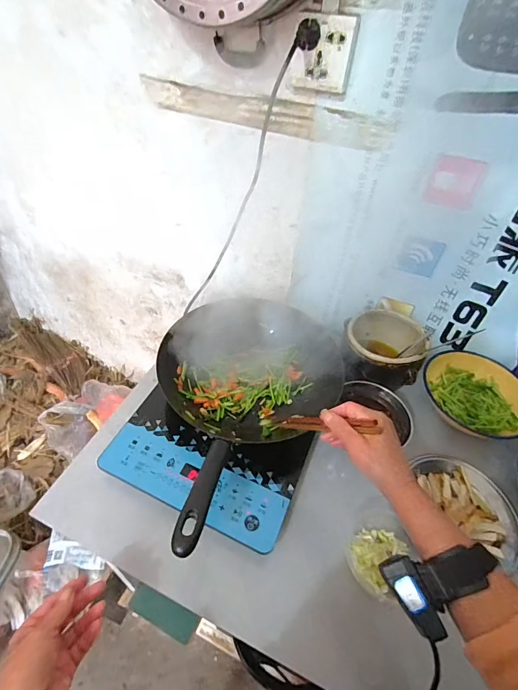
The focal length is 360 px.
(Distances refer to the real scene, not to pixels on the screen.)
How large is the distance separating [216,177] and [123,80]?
0.243m

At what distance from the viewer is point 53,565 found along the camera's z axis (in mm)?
911

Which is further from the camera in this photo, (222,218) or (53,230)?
(53,230)

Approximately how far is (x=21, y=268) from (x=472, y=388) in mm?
1387

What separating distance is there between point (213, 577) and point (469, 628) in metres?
0.317

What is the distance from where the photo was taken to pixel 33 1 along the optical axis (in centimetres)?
64.0

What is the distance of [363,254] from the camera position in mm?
697

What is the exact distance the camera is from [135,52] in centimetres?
62.8

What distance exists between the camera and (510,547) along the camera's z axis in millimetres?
566

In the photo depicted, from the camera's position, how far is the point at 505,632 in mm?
314

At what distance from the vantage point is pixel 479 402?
2.334 ft

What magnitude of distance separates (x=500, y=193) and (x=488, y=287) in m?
0.169

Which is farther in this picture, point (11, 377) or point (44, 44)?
point (11, 377)

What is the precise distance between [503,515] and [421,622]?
0.356 meters

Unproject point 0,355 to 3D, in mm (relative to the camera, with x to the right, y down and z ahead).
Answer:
(-1016, 40, 1363)

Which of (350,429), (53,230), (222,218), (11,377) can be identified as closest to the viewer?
(350,429)

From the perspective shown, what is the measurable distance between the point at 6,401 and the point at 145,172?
0.990 m

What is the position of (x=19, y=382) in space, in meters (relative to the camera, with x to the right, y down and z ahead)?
(-0.888, 0.139, 1.288)

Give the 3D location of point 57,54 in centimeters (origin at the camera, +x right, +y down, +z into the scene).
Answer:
(-39.6, -56.9, 69.1)

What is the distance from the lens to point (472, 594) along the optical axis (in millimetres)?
333

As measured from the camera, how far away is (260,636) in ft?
1.513

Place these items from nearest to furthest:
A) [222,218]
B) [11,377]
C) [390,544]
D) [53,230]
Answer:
1. [390,544]
2. [222,218]
3. [53,230]
4. [11,377]

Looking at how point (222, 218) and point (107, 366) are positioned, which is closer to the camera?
point (222, 218)
